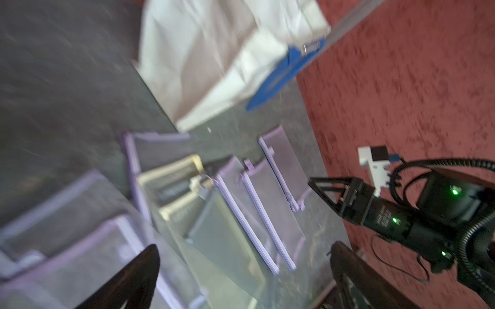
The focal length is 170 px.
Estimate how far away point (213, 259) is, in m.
0.319
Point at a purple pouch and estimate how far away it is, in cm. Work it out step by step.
Position in the image: (274, 140)
Opposite edges: (269, 132), (303, 201)
Apparent size = sqrt((303 - 269)^2 + (201 - 132)^2) = 77 px
Real size ≈ 22.0 cm
Depth = focal length * real size / apparent size = 170 * 22.0 / 77 = 48.6 cm
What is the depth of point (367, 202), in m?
0.275
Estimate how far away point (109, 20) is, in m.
0.330
